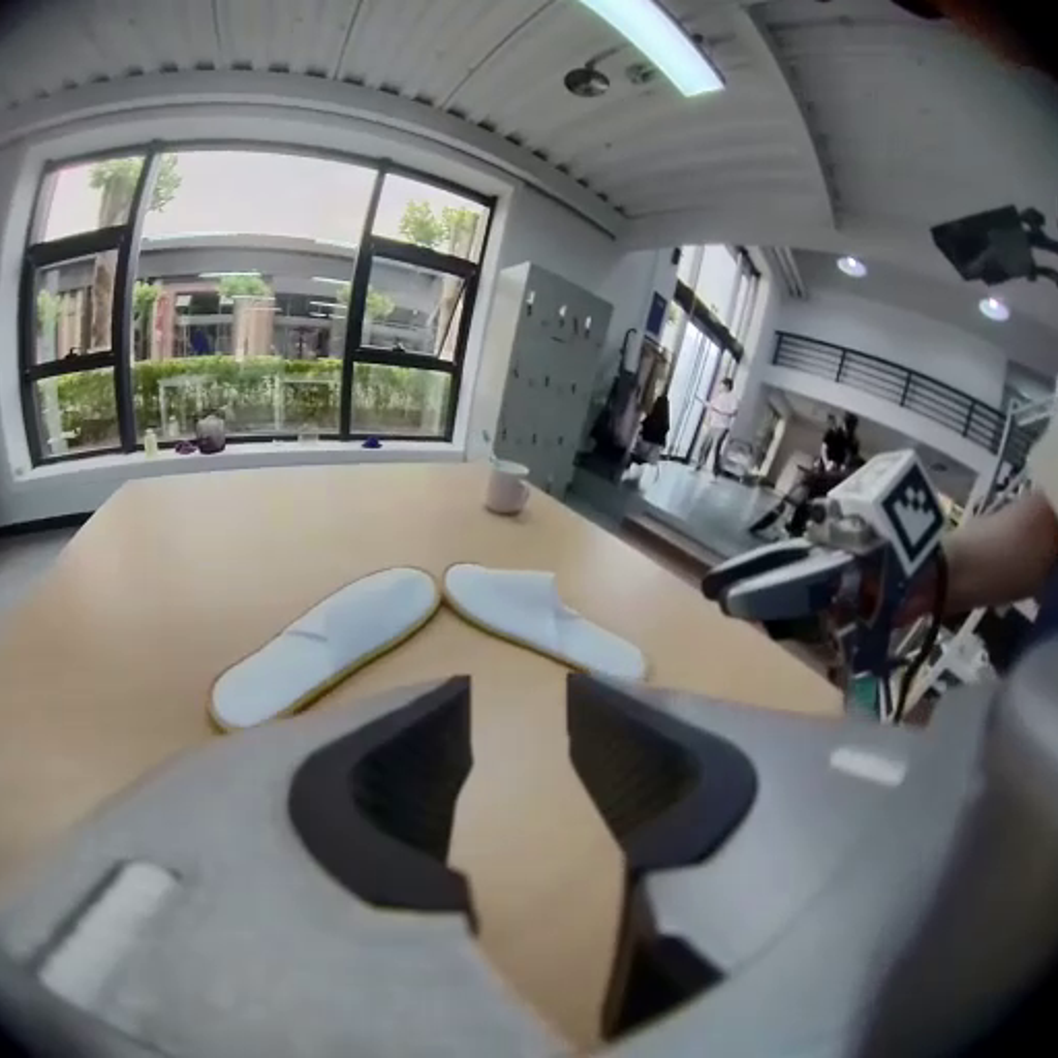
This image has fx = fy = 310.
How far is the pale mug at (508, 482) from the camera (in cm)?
62.0
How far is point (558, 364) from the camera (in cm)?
214.5
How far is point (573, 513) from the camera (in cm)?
71.3
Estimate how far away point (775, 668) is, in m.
0.330
